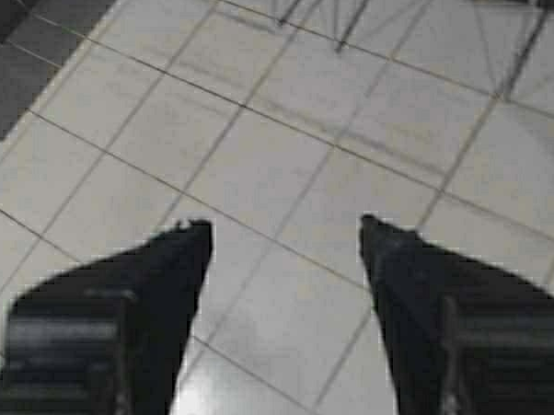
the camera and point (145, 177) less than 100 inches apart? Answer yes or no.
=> Yes.
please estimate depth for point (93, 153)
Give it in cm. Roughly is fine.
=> 161
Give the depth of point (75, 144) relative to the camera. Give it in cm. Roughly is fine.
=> 164
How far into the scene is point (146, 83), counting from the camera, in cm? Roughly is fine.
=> 166
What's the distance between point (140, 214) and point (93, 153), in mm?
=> 247
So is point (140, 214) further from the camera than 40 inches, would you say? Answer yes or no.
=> Yes.
